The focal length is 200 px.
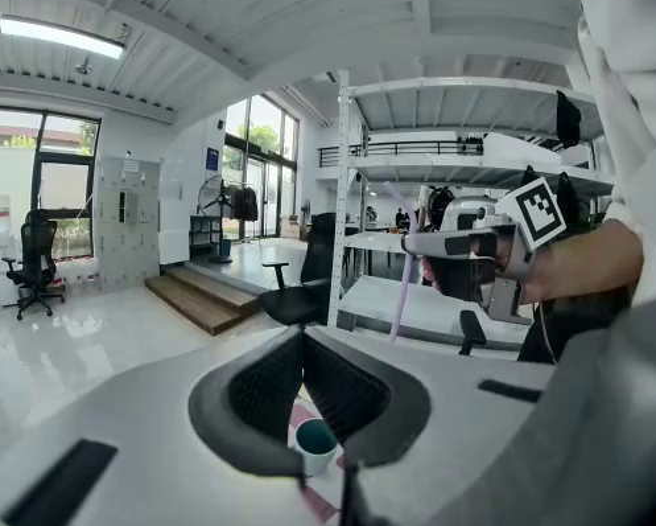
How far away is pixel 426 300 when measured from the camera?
48.32 inches

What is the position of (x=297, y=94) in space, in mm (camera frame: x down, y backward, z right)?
(-4978, -4598, -757)

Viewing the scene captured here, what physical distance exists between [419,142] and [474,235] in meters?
7.046

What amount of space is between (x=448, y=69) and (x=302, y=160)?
203.97 inches

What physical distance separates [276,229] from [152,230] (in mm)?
3876

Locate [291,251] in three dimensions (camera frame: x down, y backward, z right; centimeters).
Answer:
(-23.3, -422.2, -78.9)

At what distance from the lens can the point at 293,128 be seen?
18.937ft

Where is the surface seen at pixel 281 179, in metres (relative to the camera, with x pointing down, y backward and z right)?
(-2.583, -5.648, -1.393)

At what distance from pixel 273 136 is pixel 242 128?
4.356 ft

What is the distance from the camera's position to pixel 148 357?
114.1 centimetres

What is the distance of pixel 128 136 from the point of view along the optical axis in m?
1.719

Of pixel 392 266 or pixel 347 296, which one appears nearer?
pixel 347 296

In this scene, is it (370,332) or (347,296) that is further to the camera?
(370,332)

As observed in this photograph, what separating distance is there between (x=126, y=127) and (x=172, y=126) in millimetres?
823

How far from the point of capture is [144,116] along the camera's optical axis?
5.924 ft

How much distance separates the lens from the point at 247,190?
403.8 centimetres

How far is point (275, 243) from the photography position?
4.869 meters

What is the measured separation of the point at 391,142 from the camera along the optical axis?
5779 mm

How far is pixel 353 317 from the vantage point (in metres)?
1.690

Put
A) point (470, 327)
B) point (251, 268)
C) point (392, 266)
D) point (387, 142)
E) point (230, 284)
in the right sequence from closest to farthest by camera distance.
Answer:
1. point (470, 327)
2. point (230, 284)
3. point (251, 268)
4. point (392, 266)
5. point (387, 142)

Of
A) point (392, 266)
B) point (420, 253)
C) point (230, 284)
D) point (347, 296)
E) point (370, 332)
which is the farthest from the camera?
point (392, 266)

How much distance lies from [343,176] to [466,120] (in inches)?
40.58

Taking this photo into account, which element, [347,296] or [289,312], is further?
[289,312]
